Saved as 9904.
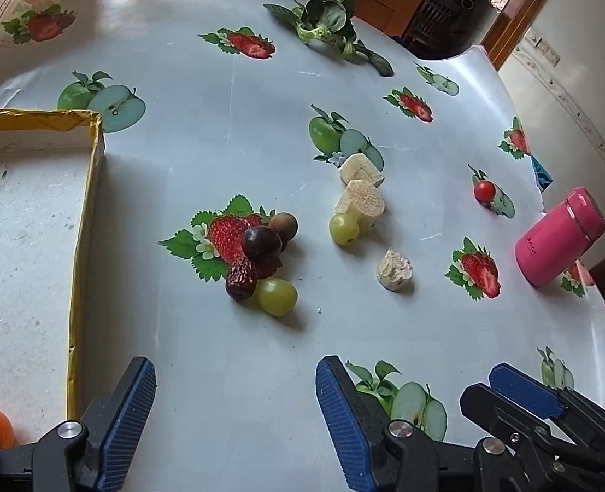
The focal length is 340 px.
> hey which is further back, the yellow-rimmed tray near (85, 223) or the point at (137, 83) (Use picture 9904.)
point at (137, 83)
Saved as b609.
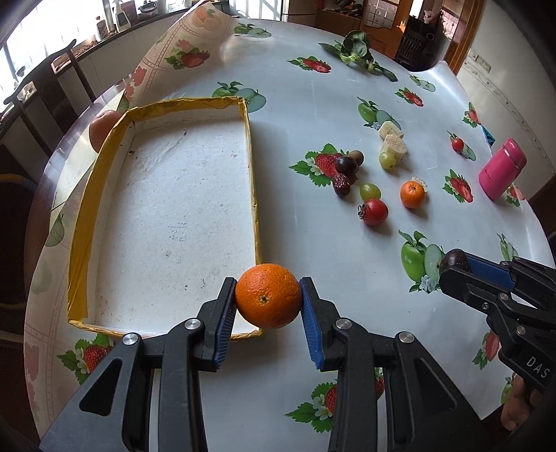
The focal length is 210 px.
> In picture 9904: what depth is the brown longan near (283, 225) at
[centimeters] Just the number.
24.6
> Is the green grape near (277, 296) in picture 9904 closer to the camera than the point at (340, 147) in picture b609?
Yes.
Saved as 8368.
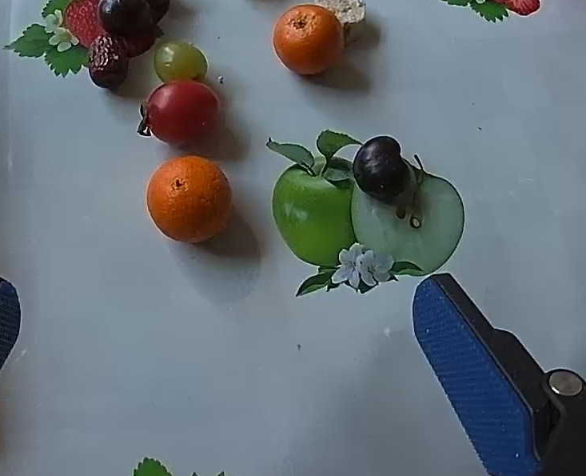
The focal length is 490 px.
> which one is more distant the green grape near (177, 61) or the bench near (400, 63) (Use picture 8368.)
bench
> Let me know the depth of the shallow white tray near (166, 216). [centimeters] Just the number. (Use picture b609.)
21.6
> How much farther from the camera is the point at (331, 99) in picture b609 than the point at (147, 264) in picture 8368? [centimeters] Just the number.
10.6
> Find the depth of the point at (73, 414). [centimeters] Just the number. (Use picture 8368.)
18.4
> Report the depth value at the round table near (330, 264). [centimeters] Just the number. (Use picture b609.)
20.3
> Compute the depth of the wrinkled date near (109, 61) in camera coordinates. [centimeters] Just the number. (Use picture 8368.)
21.2
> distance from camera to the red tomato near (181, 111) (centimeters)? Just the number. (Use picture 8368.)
20.5
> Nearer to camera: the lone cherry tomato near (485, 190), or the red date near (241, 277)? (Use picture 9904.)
red date
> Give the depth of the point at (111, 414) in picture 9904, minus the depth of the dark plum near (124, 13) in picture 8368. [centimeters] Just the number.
-14.8
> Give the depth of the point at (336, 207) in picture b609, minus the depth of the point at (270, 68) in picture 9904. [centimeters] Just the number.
-11.7
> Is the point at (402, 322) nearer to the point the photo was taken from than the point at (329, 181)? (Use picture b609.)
Yes.
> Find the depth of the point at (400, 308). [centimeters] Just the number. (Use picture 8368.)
21.4
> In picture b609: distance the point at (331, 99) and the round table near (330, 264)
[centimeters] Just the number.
28.6
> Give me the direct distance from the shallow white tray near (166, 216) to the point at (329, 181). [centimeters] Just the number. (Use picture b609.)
19.3
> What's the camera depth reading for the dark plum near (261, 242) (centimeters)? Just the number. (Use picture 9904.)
22.8
